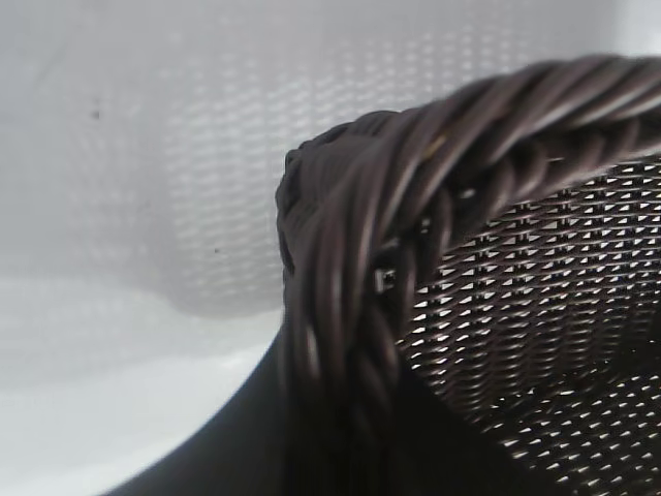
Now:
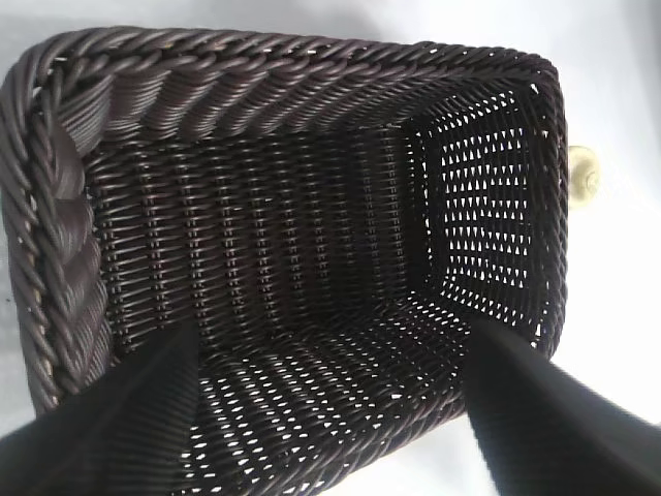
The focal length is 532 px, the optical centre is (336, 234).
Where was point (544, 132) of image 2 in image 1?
out of view
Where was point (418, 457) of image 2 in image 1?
hidden
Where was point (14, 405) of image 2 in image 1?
[217, 359]
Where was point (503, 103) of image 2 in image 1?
out of view
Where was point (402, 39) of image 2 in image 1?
out of view
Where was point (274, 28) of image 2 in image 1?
out of view
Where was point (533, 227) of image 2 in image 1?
out of view
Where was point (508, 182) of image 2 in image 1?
out of view
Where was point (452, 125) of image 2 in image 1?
out of view
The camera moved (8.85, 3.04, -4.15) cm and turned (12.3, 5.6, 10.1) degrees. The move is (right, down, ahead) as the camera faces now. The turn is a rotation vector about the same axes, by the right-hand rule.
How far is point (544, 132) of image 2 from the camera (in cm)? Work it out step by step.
In image 1: out of view, so can't triangulate
Depth ≈ 29.9 cm
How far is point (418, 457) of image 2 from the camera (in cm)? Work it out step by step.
In image 1: hidden, so can't triangulate
Depth ≈ 38.9 cm
